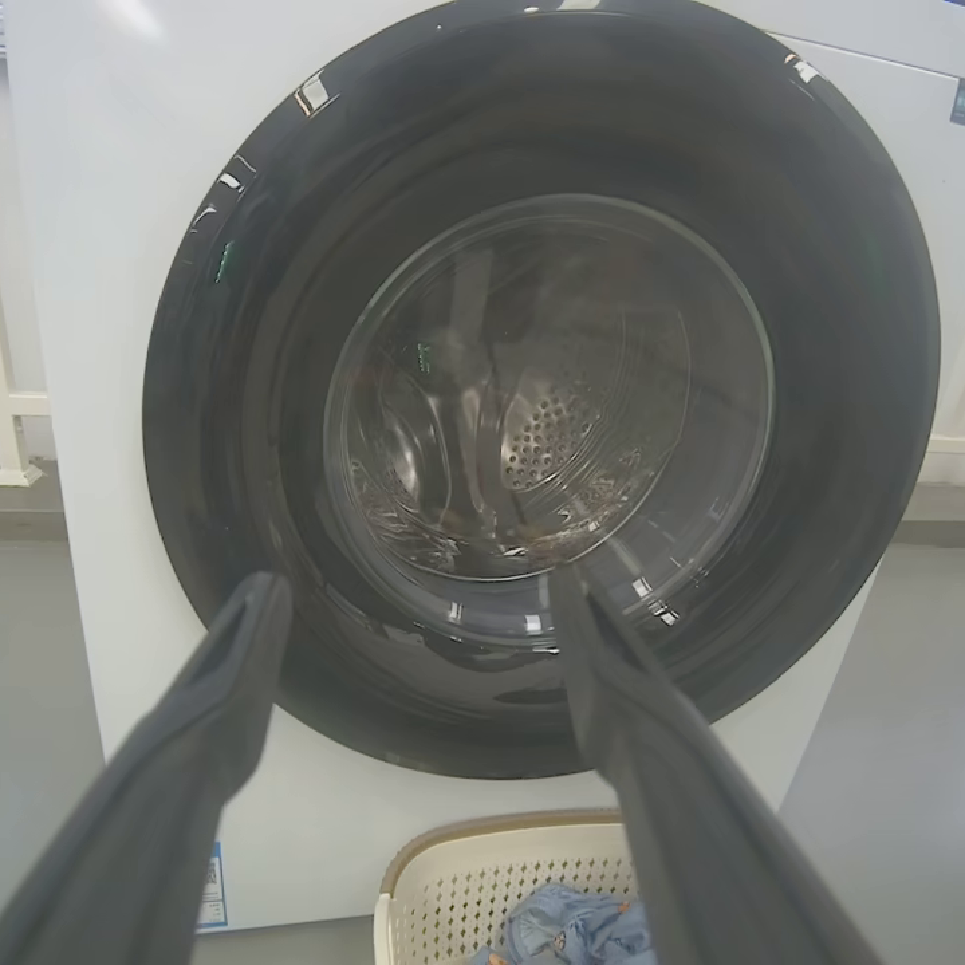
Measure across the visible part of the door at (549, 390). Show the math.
Physical span ~ 46.1 cm
Endpoints: (145, 390), (930, 390)
Span in the image = 930 - 145 = 785 px
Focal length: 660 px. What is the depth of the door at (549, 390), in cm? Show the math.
Distance from the camera = focal length * physical span / span in the image = 660 * 46.1 / 785 = 38.8 cm
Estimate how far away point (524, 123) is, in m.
0.325
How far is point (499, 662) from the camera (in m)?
0.469
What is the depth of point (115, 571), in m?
0.403
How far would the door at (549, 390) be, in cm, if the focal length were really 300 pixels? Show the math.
Distance from the camera = focal length * physical span / span in the image = 300 * 46.1 / 785 = 17.6 cm
